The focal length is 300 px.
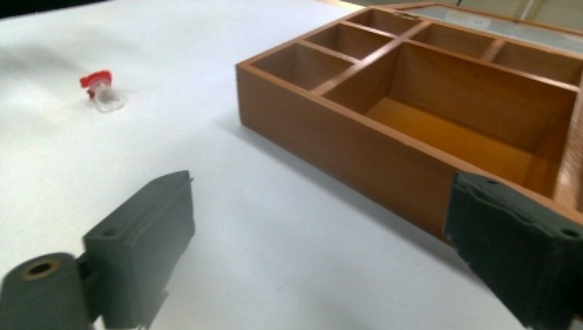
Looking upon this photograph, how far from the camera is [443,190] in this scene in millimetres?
148

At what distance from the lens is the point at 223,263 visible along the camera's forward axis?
156 mm

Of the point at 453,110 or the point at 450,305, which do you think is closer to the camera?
the point at 450,305

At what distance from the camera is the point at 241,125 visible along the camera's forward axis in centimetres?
24.0

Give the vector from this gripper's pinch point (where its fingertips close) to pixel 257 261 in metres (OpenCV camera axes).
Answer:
(-0.026, 0.042, 0.045)

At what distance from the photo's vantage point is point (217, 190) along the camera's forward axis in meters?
0.192

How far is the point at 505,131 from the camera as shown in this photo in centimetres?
22.6

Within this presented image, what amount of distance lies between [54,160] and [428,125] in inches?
11.09

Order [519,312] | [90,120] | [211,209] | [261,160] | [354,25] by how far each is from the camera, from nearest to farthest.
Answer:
[519,312]
[211,209]
[261,160]
[90,120]
[354,25]

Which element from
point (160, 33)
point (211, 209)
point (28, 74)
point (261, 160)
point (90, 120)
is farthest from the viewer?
point (160, 33)

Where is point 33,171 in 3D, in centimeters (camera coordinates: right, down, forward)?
(-17.3, 0.4, 20.0)

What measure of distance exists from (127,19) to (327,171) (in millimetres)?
385

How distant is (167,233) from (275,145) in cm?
15.3

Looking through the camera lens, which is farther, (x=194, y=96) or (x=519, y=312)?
(x=194, y=96)

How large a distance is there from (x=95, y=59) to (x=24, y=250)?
238 millimetres

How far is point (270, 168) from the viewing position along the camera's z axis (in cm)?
20.6

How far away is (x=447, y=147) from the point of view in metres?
0.223

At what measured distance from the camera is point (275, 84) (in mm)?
189

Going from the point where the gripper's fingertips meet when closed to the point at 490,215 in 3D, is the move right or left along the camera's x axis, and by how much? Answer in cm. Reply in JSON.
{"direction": "right", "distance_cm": 4.2}

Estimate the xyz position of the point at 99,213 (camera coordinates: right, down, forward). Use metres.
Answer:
(-0.113, 0.029, 0.176)

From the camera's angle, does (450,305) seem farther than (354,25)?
No

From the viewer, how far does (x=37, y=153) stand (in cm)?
21.3

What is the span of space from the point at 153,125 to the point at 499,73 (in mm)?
263

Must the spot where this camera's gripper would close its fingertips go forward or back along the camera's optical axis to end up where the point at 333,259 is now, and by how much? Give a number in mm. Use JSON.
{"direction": "forward", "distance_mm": 46}

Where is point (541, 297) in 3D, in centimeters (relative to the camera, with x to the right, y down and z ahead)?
(5.3, 2.8, 6.3)

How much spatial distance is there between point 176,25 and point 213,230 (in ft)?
1.103

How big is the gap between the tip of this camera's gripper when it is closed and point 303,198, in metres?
0.076
